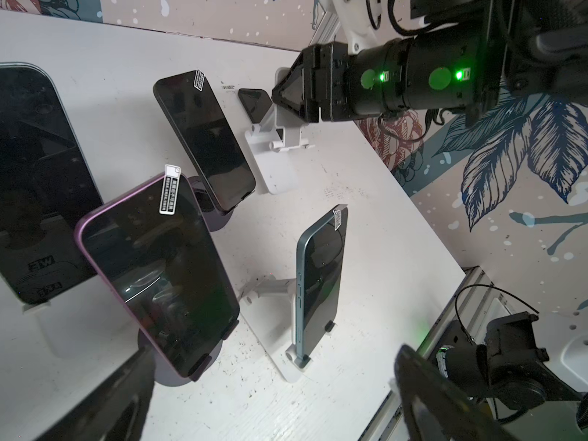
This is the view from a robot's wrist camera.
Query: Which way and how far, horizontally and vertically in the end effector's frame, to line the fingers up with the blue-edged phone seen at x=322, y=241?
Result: 4 cm to the right; 2 cm down.
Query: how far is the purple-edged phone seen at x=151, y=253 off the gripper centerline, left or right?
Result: 8 cm to the left.
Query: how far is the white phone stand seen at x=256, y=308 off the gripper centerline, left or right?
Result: 2 cm to the left.
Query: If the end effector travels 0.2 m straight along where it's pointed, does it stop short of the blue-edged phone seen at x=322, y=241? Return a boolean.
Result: False
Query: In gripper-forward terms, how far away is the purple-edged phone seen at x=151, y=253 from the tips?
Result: 7 cm.
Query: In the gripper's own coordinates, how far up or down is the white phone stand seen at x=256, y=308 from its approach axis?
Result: 15 cm down.
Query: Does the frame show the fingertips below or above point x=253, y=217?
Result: Below.
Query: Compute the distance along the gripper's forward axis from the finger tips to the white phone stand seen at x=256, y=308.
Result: 17 cm.
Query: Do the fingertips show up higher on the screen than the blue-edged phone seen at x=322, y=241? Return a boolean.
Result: False.
